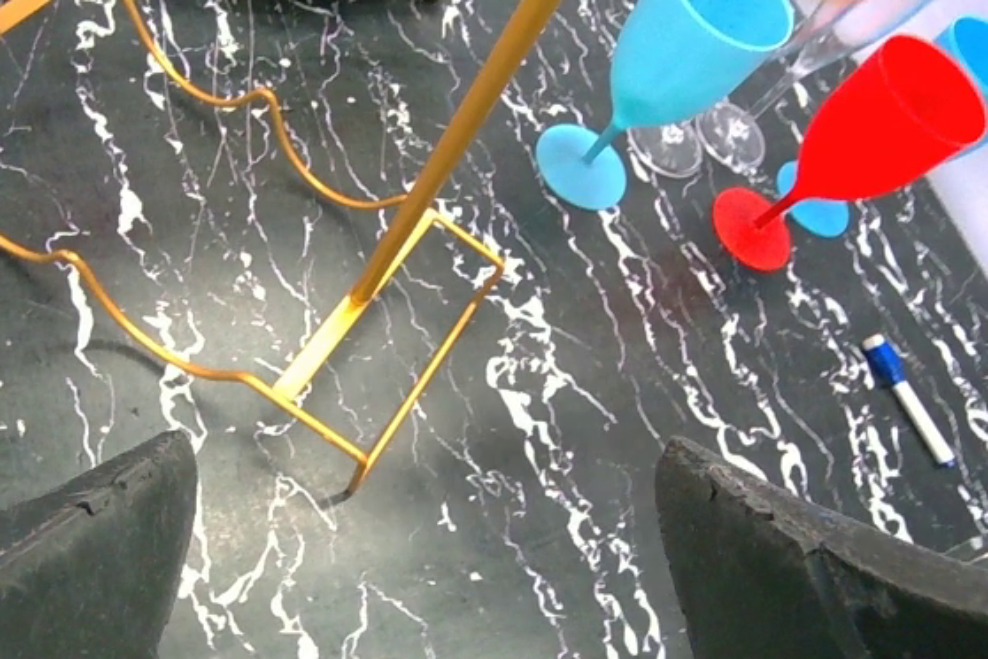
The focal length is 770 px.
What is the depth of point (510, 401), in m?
0.465
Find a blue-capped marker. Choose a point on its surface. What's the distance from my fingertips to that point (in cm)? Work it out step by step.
Where the fingertips would meet: at (423, 453), depth ~ 14.9 cm
Blue-capped marker: at (879, 353), depth ~ 59.0 cm
Ahead = object depth - fingertip depth = 59.0 - 14.9 = 44.1 cm
Right of the fingertips ~ 34.7 cm
Down from the fingertips ~ -2.4 cm
Straight-line distance = sqrt(ahead**2 + right**2 + down**2) = sqrt(44.1**2 + 34.7**2 + (-2.4)**2) = 56.2 cm
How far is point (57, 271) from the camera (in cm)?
39.6
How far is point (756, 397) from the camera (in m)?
0.539
